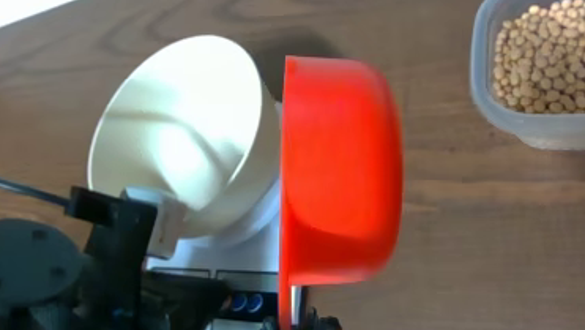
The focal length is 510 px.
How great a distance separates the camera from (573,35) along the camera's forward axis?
0.32 metres

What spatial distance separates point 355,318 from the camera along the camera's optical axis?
14.58 inches

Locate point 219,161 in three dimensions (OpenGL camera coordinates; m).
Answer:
(-0.063, 0.003, -0.448)

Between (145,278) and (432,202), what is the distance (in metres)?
0.21

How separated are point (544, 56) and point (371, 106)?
0.885 ft

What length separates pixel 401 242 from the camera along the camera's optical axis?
1.240 feet

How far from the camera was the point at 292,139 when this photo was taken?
0.09 meters

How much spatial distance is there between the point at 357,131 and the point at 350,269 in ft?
0.08

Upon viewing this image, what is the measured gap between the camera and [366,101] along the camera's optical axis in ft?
0.32

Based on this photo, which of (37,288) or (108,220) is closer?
(37,288)

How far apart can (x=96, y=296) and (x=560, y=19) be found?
0.34m

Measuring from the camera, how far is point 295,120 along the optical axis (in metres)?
0.09

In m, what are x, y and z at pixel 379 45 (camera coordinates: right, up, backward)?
(0.077, 0.106, -0.460)

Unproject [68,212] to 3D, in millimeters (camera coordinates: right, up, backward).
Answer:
(-137, -29, -310)

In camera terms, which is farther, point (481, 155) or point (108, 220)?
point (481, 155)

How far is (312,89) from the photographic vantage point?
3.88 inches

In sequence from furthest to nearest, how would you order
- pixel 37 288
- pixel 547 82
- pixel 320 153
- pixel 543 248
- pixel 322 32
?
pixel 322 32 → pixel 543 248 → pixel 547 82 → pixel 37 288 → pixel 320 153

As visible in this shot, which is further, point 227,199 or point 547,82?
point 227,199

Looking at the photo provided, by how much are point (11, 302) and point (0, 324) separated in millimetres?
13

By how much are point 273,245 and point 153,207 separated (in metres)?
0.12

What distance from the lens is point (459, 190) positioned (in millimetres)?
373

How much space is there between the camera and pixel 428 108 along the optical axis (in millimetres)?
412

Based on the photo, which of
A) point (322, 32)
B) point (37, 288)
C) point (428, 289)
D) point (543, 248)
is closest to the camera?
point (37, 288)
